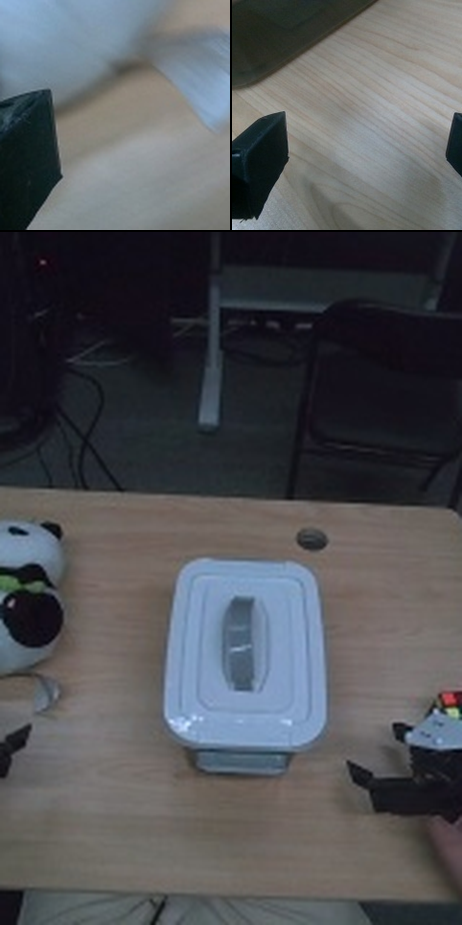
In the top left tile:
Can you tell if the spot at (210, 31) is more than 10 cm away from the camera?
A: No
B: Yes
Answer: B
Compute the norm of the vector from the spot at (151, 185) to the spot at (210, 31).
A: 10.1 cm
B: 4.2 cm
C: 2.7 cm
D: 6.5 cm
Answer: A
The spot at (88, 154) is how far from the camera?
A: 36.7 cm
B: 19.7 cm
C: 68.3 cm
D: 10.6 cm
Answer: B
Answer this for the image: the spot at (149, 51) closer to the camera than the spot at (218, 188)?
A: Yes
B: No
Answer: B
